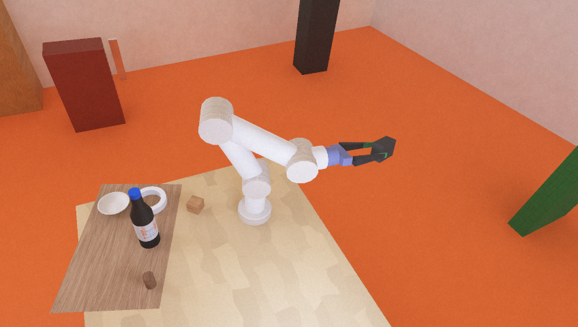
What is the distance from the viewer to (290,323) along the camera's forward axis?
0.926m

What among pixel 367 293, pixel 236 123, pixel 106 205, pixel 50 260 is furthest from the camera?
pixel 50 260

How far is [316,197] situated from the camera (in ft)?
7.677

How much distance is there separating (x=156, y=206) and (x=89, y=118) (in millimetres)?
1816

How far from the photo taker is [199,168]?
2428 millimetres

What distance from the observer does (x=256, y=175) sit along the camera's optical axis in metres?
1.014

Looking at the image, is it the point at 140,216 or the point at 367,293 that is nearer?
the point at 140,216

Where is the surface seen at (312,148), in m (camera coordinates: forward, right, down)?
(0.942, 0.065, -0.040)

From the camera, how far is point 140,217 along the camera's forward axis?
944 mm

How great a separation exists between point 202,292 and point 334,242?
1.433 feet

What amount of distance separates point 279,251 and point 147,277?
15.28 inches

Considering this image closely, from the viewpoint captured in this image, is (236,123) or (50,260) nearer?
(236,123)

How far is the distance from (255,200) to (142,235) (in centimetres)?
34.5

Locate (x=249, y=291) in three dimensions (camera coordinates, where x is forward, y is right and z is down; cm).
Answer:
(97.8, -11.2, 36.7)

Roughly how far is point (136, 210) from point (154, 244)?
0.532 ft

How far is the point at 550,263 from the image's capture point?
2.132m

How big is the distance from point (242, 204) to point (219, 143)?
33.2 cm

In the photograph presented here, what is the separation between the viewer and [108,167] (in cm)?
235.1

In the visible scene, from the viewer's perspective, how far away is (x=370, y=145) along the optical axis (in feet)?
3.458

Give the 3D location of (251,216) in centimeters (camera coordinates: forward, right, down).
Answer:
(112.3, -12.4, 17.6)

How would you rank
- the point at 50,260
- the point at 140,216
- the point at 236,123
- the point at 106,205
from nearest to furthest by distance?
the point at 236,123, the point at 140,216, the point at 106,205, the point at 50,260

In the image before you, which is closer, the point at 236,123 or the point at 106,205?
the point at 236,123

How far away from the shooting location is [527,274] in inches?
81.11
